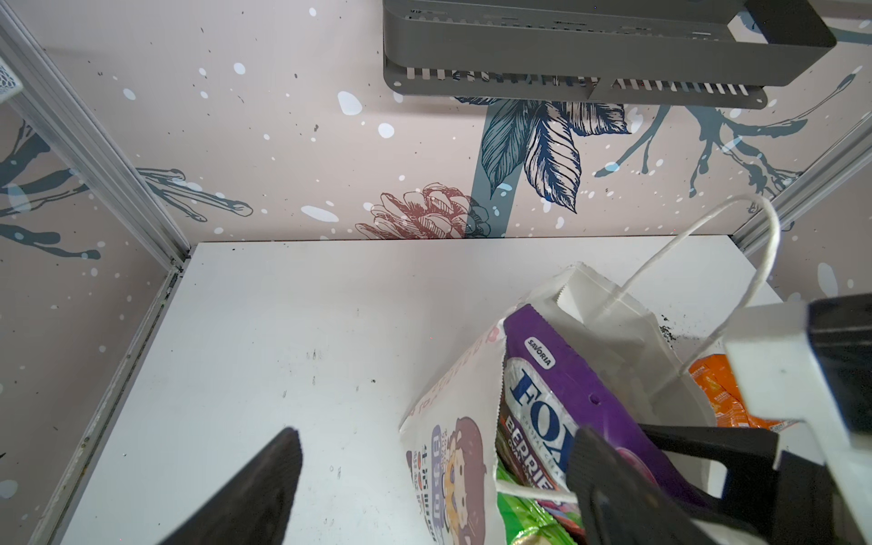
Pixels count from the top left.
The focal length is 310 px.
In the photo, does the green packet at (531, 527) appear to the left of the hand? Write 1 for yes and 0 for no. -> 0
Where is the purple packet at (558, 398) left-right relative to the gripper fingers, and how far? No need to be exact. -> 8 centimetres right.
As seen by the hand camera, should the hand move up or down to line up on the green packet at (531, 527)? -> Down.
I need the approach-axis distance from the fingertips to the green packet at (531, 527). No need to be exact. -> 4 centimetres.
Along the line the hand is pointing, how far ahead of the fingertips does the purple packet at (558, 398) lie? No need to be exact. -> 7 centimetres.
